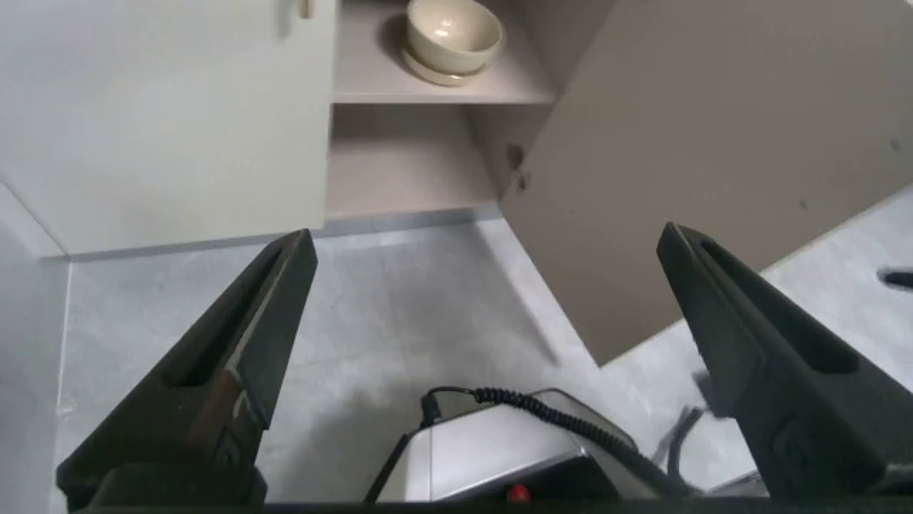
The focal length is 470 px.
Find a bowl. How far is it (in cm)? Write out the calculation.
Location: (454, 27)
Edges: (408, 37), (504, 37)
Apparent size = 504 - 408 = 96 px
Real size: about 14.2 cm
Distance from the camera = focal length * real size / apparent size = 470 * 14.2 / 96 = 69.5 cm
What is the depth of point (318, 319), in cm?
90.0
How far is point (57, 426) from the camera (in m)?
0.706
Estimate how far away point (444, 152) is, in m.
1.046
